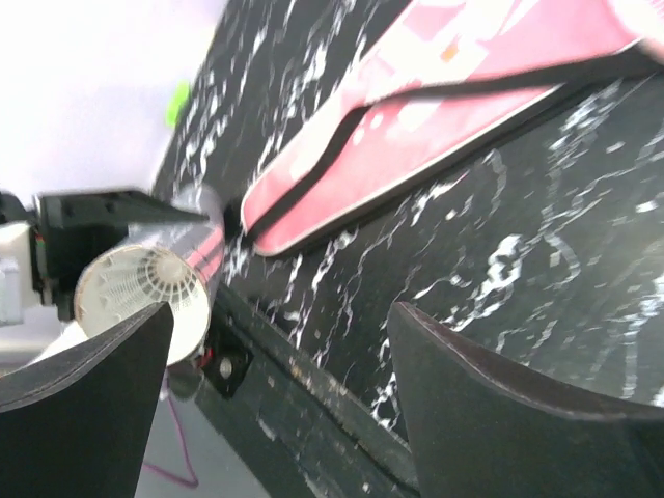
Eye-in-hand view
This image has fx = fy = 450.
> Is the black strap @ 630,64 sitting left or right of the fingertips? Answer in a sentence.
For alignment with the black strap @ 630,64, the direction of travel is right.
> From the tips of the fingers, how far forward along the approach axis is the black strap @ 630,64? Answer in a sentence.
Moving straight along its axis, the tool tip reaches the level of the black strap @ 630,64 after 226 mm.
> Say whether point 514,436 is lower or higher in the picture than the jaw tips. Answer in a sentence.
In the picture, point 514,436 appears lower than the jaw tips.
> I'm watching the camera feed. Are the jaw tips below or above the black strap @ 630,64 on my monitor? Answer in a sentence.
In the frame, the jaw tips are below the black strap @ 630,64.
